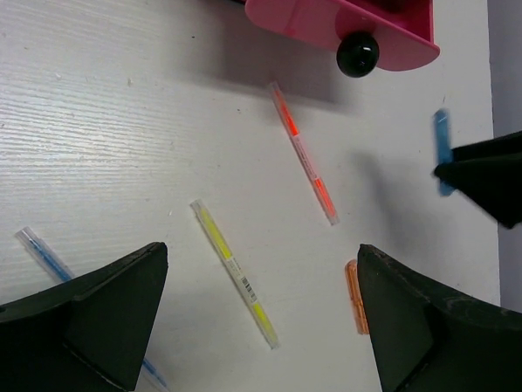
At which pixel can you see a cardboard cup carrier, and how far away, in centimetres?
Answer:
Cardboard cup carrier not visible
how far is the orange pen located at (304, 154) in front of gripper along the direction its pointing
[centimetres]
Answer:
17.3 cm
